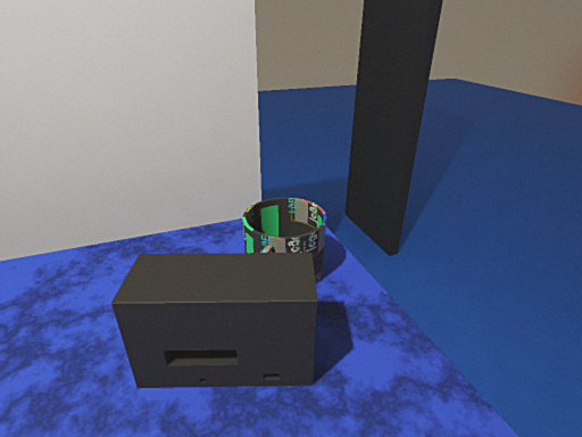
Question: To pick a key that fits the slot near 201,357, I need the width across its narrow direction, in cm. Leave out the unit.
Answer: 1.6

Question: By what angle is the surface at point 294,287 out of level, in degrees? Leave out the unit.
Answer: 0

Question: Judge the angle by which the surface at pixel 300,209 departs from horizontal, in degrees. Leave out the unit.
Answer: 90

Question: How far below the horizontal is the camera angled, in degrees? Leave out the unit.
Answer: 29

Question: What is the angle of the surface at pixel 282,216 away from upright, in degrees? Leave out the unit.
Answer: 0

